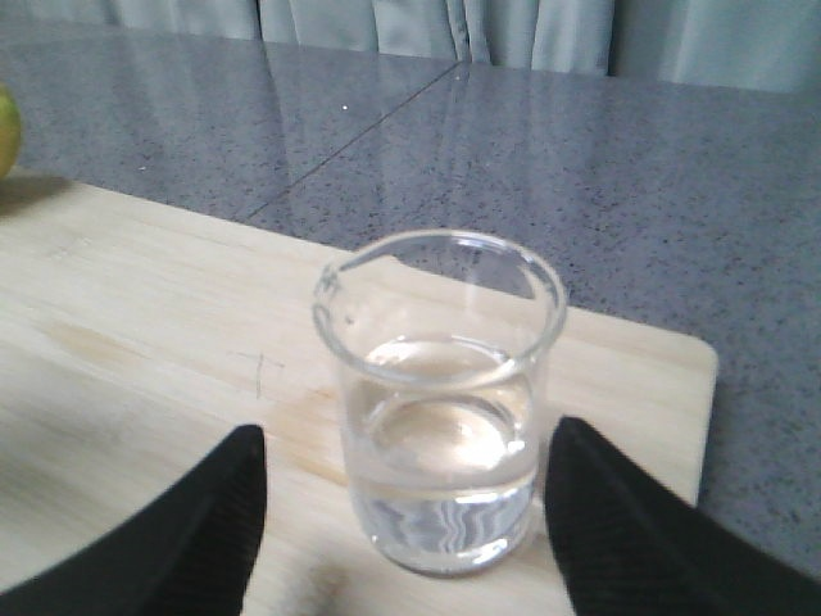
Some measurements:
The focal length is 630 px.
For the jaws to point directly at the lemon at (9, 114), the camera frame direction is up.
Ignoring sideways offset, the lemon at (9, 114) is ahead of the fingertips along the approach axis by 0.185 m.
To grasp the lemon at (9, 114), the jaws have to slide left.
